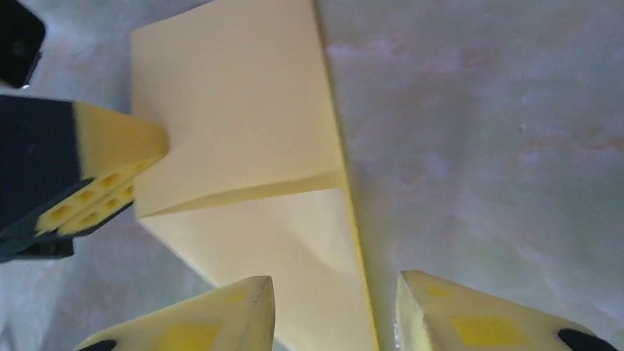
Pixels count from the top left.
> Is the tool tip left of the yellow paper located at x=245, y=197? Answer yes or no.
No
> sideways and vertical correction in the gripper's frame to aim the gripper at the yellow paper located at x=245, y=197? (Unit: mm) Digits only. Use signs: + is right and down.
(-38, 28)
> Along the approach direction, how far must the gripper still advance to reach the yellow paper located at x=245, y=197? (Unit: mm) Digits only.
82
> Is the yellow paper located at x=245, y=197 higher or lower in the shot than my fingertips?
Higher
